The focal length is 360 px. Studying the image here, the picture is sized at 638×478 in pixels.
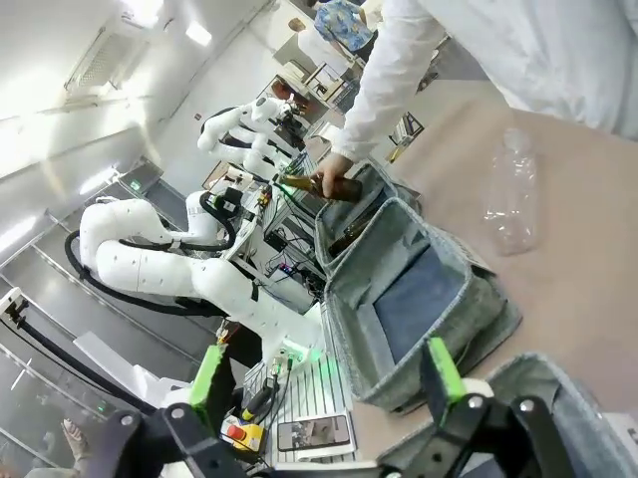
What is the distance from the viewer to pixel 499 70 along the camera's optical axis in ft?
1.942

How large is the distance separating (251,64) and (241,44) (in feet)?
1.077

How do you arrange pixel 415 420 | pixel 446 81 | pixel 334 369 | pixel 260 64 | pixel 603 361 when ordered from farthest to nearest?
pixel 260 64 → pixel 446 81 → pixel 334 369 → pixel 415 420 → pixel 603 361

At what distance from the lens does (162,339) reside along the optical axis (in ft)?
10.705

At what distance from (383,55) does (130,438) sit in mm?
701

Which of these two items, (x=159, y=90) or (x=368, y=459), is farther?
(x=159, y=90)

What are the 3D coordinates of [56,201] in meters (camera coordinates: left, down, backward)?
(2.707, -0.469, -2.979)

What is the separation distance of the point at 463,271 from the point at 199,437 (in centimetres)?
35.2

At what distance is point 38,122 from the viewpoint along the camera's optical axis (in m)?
1.914

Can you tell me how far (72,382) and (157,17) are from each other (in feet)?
10.371

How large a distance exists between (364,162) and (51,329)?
2.746 metres

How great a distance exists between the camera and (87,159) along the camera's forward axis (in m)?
3.159

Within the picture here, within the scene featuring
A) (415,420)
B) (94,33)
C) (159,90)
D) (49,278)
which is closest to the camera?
(415,420)

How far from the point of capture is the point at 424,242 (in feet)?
2.035

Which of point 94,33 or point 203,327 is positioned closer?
point 94,33

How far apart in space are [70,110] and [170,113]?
2346mm

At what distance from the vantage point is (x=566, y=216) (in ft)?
1.344

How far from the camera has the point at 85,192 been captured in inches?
135.61

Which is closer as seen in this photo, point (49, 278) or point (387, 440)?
point (387, 440)

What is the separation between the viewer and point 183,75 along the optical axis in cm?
415.8

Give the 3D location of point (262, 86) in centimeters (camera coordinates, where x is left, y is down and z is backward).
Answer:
(74.8, -213.2, -438.6)

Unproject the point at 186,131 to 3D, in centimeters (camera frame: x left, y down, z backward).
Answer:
(183.5, -160.0, -457.9)

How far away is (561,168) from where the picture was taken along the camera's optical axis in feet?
1.508
